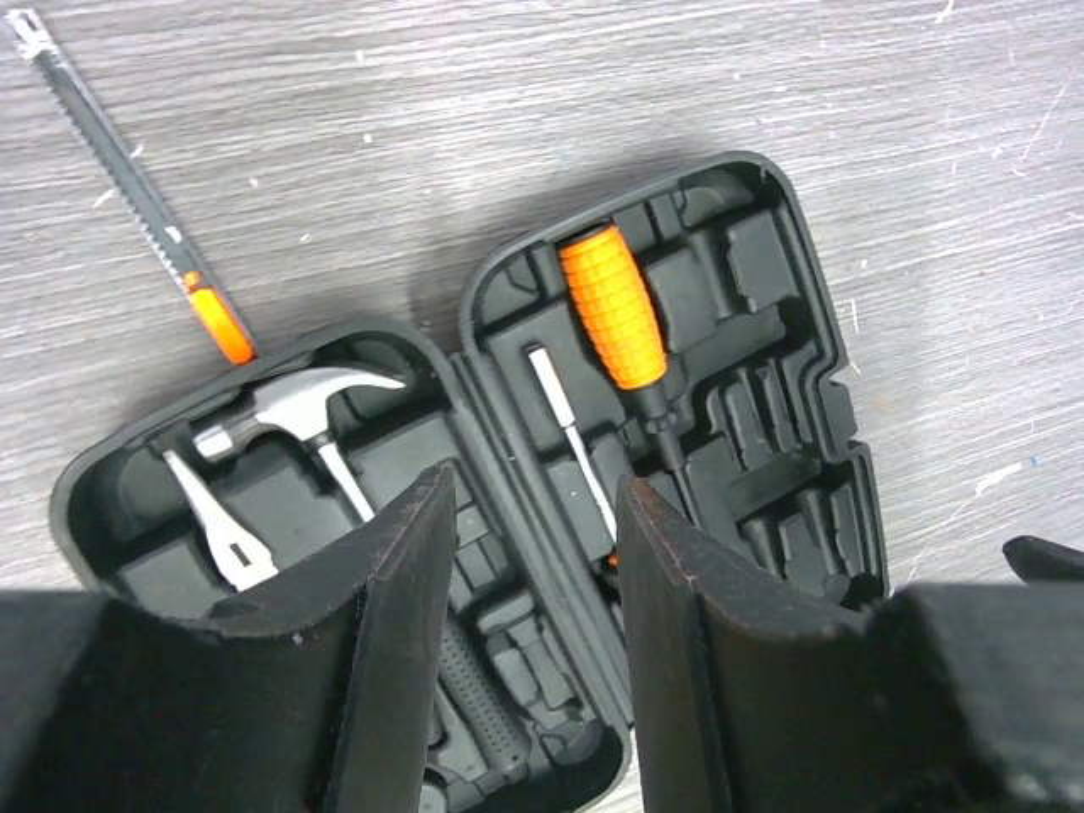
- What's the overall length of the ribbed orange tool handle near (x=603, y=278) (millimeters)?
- 62 millimeters
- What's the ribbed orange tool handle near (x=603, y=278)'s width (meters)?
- 0.027 meters
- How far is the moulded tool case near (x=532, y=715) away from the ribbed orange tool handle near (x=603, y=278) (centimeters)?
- 20.2 centimeters
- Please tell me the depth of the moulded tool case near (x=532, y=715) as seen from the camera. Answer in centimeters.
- 30.8 centimeters
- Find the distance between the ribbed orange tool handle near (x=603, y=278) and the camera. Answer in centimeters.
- 24.9 centimeters
